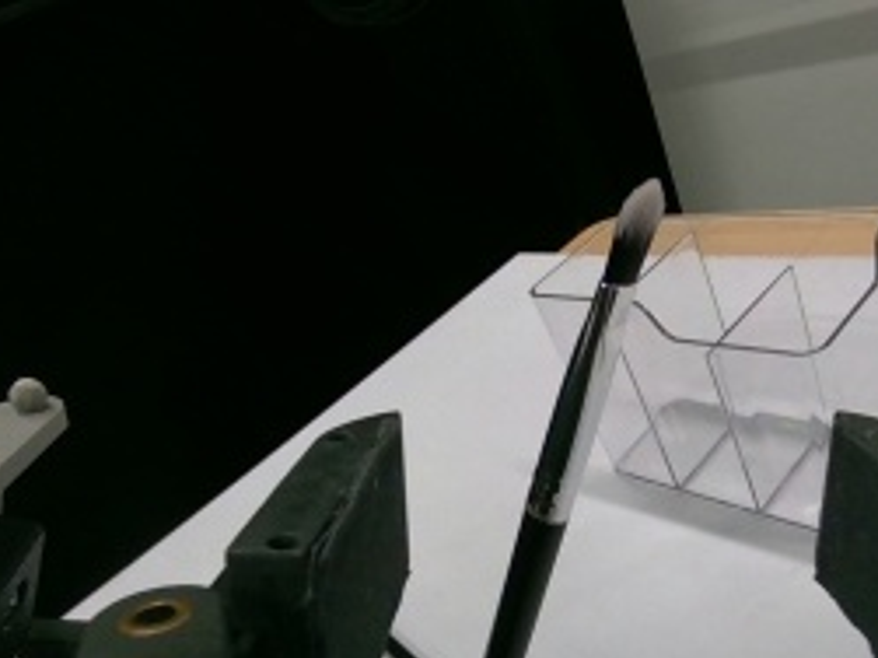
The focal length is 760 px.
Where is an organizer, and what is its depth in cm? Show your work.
Position in the image: (767, 327)
Opposite edges: (737, 504), (817, 213)
Size in the image = sqrt((817 - 737)^2 + (504 - 213)^2) = 302 px
Real size ≈ 11.4 cm
Depth = focal length * real size / size in the image = 760 * 11.4 / 302 = 28.7 cm
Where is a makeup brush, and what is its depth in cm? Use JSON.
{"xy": [596, 344], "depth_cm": 10.6}
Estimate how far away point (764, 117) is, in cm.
147.6
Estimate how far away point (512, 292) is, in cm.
58.8
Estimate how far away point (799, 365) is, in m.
0.23
